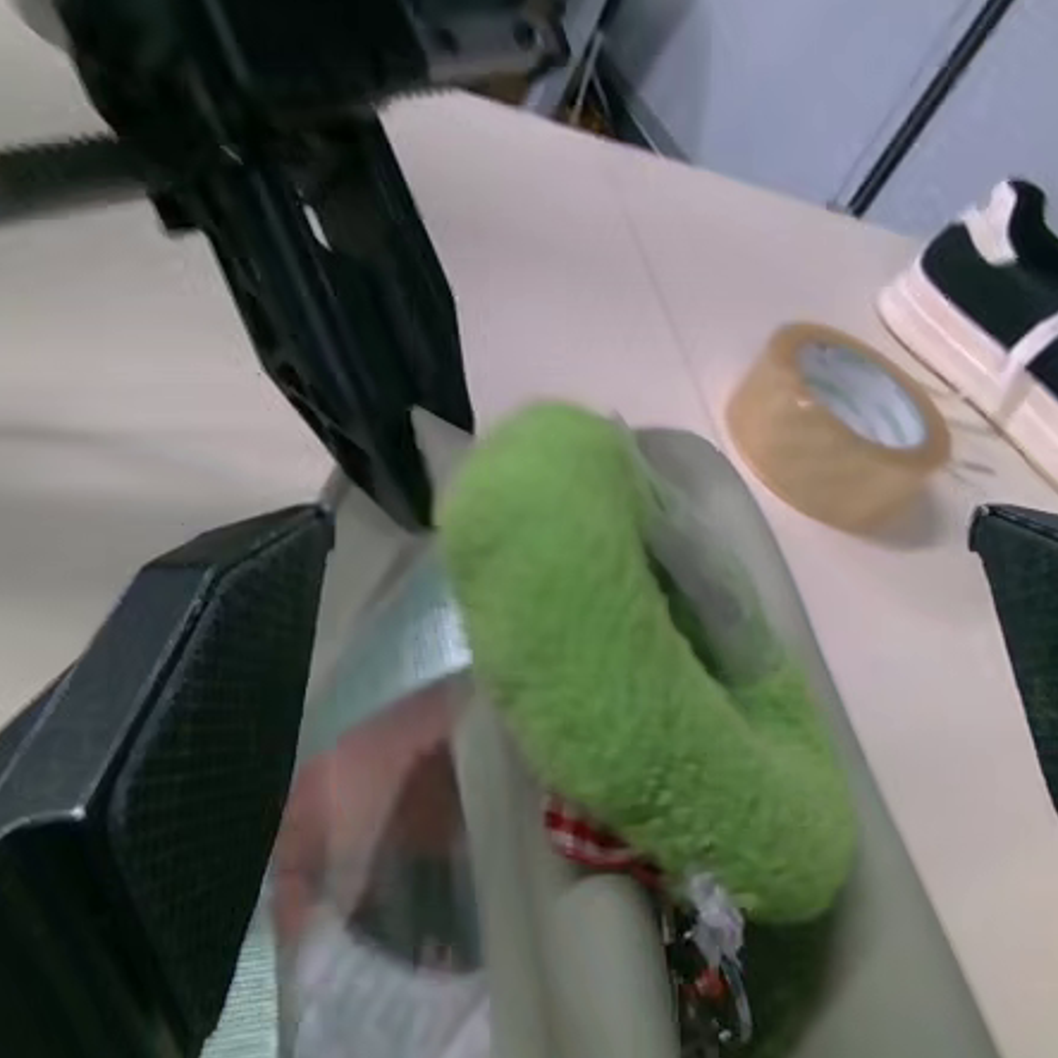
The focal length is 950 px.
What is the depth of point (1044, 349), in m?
0.548
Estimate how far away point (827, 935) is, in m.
0.107
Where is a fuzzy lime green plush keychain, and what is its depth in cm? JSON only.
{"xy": [624, 655], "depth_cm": 9.2}
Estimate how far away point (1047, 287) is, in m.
0.550
